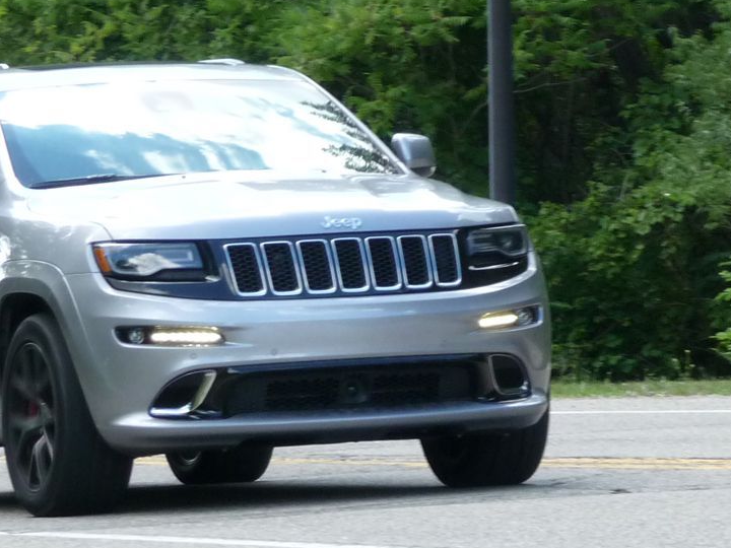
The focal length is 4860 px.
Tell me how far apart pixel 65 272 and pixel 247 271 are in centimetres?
72

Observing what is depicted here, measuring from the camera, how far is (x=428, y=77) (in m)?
51.2

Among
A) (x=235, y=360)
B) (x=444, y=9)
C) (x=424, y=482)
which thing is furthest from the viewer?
(x=444, y=9)

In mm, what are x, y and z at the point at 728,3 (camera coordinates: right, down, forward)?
(3698, -2757, 49595)

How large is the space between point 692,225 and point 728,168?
211cm

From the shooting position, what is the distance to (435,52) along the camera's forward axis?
168ft

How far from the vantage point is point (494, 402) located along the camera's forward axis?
1861 cm

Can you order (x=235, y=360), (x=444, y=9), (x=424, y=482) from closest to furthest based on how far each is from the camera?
(x=235, y=360), (x=424, y=482), (x=444, y=9)

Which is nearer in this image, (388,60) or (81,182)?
(81,182)

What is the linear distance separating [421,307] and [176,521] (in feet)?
4.36

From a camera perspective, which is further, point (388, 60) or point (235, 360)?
point (388, 60)

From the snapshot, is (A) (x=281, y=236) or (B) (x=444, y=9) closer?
(A) (x=281, y=236)

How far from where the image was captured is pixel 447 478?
66.4ft

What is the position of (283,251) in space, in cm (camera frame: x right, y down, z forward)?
(-30, -8, 1794)

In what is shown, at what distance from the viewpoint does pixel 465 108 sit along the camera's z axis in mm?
51318

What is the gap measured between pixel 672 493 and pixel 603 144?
1331 inches

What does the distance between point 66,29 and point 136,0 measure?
36.2 inches

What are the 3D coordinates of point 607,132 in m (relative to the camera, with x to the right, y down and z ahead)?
(2.63, -1.54, 52.85)

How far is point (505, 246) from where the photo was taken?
18798 mm

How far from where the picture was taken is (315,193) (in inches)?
736

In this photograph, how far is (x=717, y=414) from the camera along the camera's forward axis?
28.2m

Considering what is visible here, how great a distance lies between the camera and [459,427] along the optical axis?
60.7 feet

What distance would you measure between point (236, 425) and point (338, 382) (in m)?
0.47
